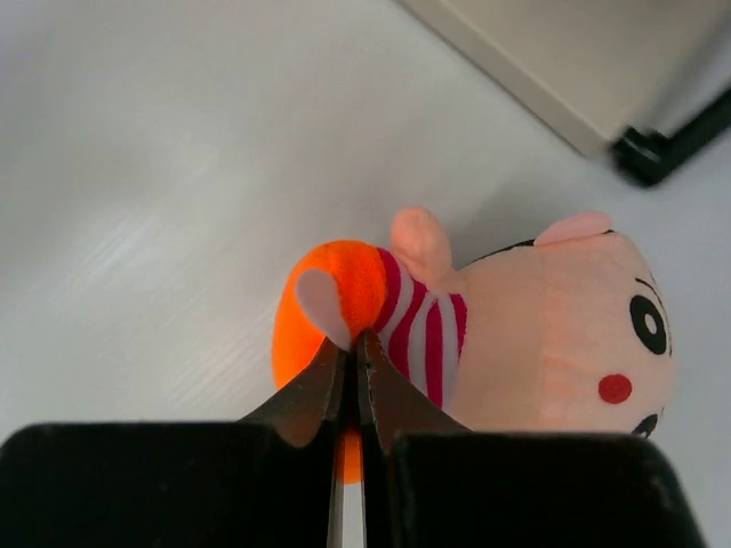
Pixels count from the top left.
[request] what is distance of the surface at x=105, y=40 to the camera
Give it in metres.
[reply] Approximately 0.24 metres.
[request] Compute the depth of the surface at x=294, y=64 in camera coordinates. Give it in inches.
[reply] Approximately 10 inches.
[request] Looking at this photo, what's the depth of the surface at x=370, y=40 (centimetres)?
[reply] Approximately 24 centimetres.
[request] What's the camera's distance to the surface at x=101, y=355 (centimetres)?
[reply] Approximately 24 centimetres.
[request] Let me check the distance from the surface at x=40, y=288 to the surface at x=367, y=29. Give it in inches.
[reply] Approximately 9 inches.
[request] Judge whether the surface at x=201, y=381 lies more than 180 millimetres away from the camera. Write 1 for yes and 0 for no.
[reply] 1
